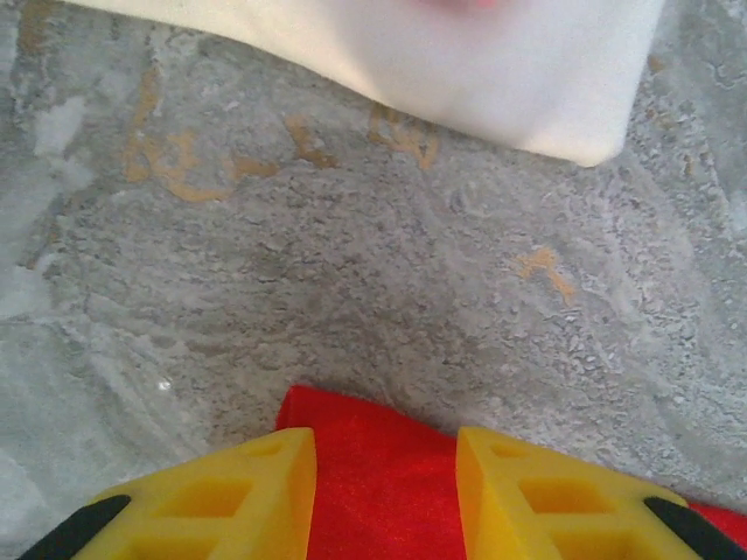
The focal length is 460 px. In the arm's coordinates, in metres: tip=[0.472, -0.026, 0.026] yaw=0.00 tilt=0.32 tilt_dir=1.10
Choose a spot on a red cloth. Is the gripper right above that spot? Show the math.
Red cloth: at (385, 502)
Spot straight below the gripper: (383, 445)
Offset right in the picture ≈ 0.001 m
Offset up in the picture ≈ -0.014 m
Picture right, in the arm's axes = (cos(yaw), sin(yaw)) = (cos(0.00), sin(0.00)) = (1.000, 0.000)
Picture up, in the arm's axes = (-sin(yaw), cos(yaw)) = (0.000, 1.000)
Move = offset right × picture right + offset up × picture up = 0.001 × (1.000, 0.000) + (-0.014) × (0.000, 1.000) = (0.001, -0.014) m
Target = tip + move = (0.472, -0.026) + (0.001, -0.014) = (0.473, -0.040) m
Length of the move = √(0.001² + (-0.014)²) = 0.014 m
Lined up (within 0.02 m)? 0.014 < 0.02, so yes
